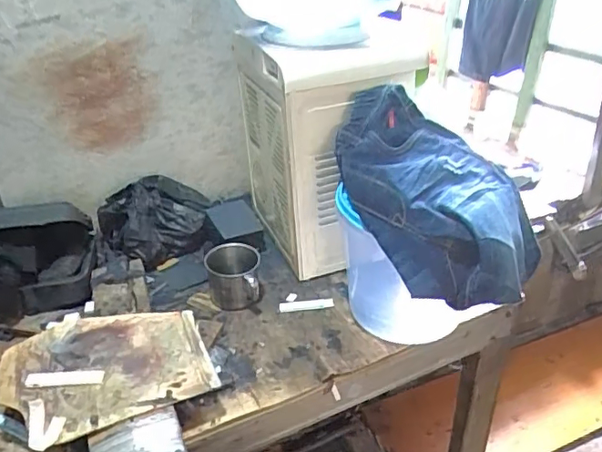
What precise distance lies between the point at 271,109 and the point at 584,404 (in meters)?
1.459

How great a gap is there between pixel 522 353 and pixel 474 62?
116.6 cm

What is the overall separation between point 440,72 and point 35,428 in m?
2.255

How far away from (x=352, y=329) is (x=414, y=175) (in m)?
0.256

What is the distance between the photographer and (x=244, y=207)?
1004mm

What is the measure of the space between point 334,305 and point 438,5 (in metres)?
1.729

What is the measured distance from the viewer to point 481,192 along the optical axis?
0.661 meters

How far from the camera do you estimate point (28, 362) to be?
0.691 metres

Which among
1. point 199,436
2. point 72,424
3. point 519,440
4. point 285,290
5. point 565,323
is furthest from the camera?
point 565,323

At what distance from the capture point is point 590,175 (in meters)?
1.838

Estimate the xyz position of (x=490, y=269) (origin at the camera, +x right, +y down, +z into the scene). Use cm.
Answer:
(20.9, 4.8, 61.0)

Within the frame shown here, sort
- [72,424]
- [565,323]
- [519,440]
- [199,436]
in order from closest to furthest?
[72,424]
[199,436]
[519,440]
[565,323]

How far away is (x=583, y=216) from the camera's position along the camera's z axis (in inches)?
73.60

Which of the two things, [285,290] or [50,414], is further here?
[285,290]

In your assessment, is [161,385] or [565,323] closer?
[161,385]

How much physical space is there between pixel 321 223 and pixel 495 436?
41.89 inches

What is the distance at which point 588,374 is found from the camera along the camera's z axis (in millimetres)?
1794

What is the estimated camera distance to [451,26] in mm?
2283

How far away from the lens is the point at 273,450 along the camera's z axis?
4.957 ft

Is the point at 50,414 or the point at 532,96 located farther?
the point at 532,96

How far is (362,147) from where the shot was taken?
705 millimetres

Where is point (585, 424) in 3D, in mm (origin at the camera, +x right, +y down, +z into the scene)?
(839, 585, 1631)

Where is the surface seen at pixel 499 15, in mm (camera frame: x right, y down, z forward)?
(802, -852, 2233)
